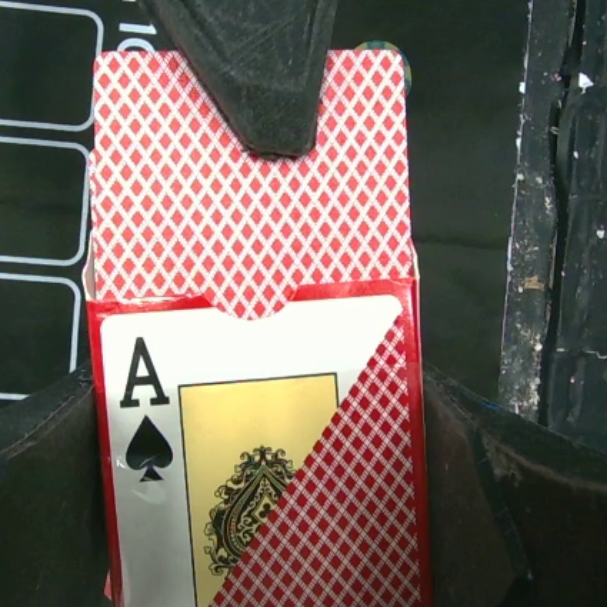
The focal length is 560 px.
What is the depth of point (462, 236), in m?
0.344
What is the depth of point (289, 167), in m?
0.113
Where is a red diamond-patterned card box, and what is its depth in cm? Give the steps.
Position in the image: (252, 290)
Edge pixels: (93, 348), (418, 333)
Size in pixels = √((418 - 93)² + (348 - 333)²) = 325 px
Actual size ≈ 6.3 cm
Depth = focal length · actual size / size in pixels = 560 · 6.3 / 325 = 10.9 cm
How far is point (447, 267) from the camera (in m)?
0.343
